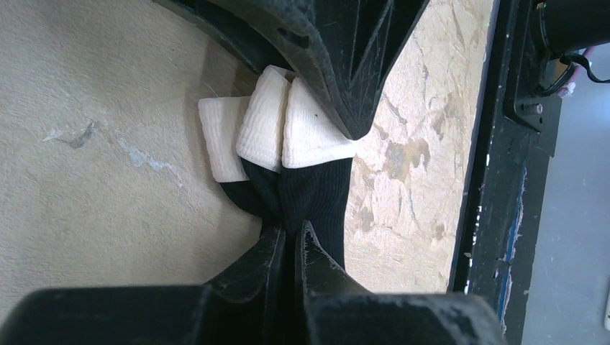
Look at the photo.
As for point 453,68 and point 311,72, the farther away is point 453,68.
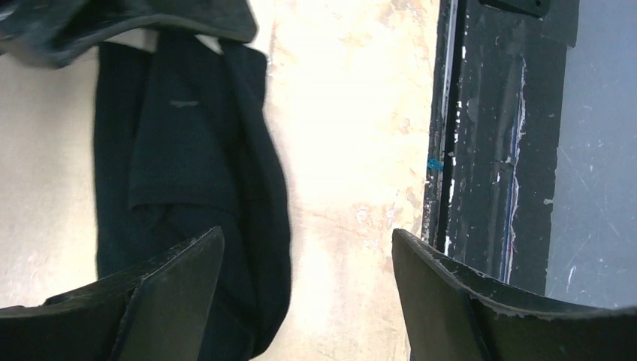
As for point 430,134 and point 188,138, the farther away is point 430,134.
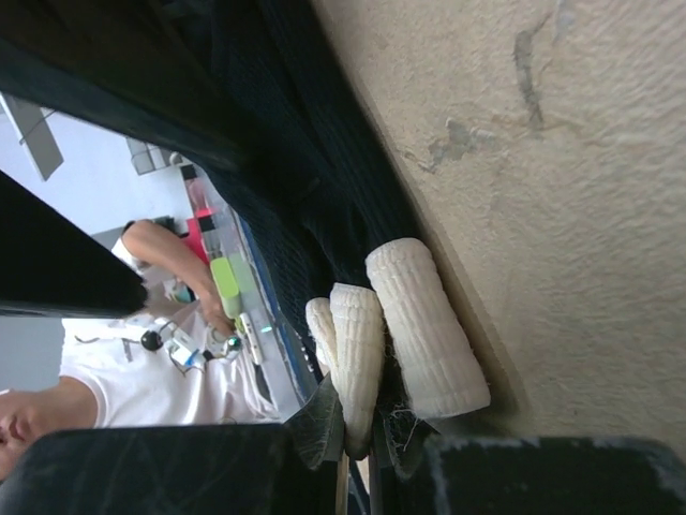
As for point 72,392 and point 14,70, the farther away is point 72,392.
